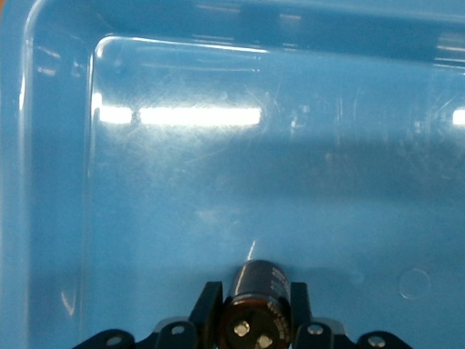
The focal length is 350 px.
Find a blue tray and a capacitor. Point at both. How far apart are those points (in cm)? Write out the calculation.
Blue tray: at (353, 131), depth: about 17.2 cm
Capacitor: at (254, 320), depth: about 13.3 cm
Offset across the image: about 9.0 cm
Depth offset = 17.2 - 13.3 = 3.9 cm
Straight-line distance = sqrt(offset across the image^2 + depth offset^2) = sqrt(9.0^2 + 3.9^2) = 9.8 cm
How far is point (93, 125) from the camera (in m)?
0.174
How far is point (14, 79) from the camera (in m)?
0.144
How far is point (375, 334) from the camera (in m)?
0.112
